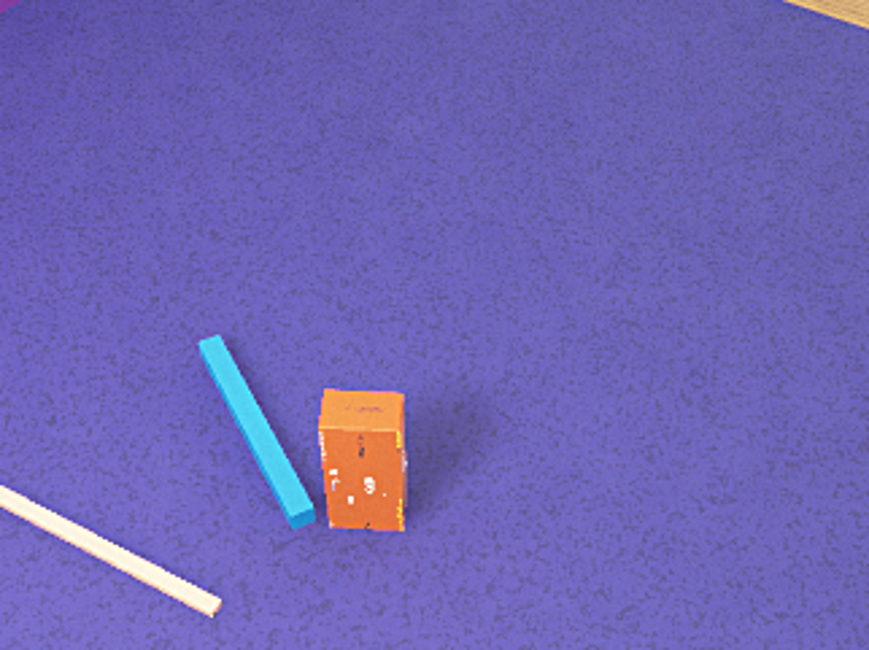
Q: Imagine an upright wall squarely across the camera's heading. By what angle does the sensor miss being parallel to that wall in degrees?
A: 48°
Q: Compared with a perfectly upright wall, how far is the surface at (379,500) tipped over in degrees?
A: 0°
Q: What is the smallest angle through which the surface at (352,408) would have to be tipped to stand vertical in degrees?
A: 90°
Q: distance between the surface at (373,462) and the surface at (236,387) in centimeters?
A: 14cm
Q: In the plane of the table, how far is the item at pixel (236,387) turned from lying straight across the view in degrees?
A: 62°
